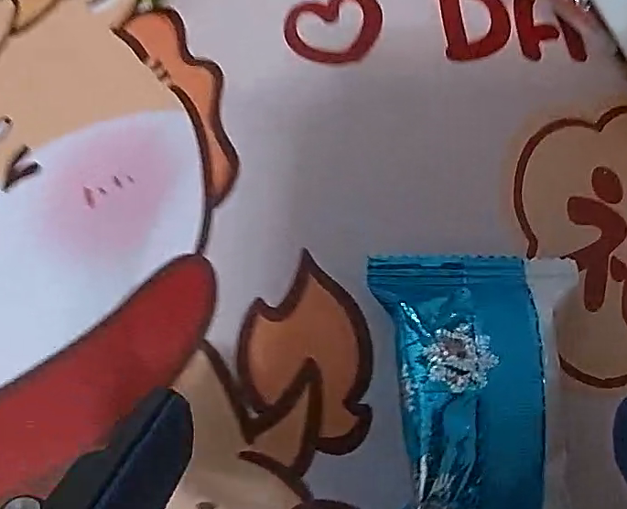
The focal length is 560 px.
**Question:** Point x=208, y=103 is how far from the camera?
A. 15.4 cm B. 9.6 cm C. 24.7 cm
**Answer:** A

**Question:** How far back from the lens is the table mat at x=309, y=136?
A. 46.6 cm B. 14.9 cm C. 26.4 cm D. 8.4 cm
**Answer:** B

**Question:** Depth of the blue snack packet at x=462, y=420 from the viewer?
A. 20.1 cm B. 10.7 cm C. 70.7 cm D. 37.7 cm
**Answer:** B

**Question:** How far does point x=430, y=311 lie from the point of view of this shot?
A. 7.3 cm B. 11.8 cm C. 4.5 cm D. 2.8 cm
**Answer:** B

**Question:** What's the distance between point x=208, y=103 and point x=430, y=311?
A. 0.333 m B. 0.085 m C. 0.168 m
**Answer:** B

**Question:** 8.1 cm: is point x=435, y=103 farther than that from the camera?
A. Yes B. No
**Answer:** A

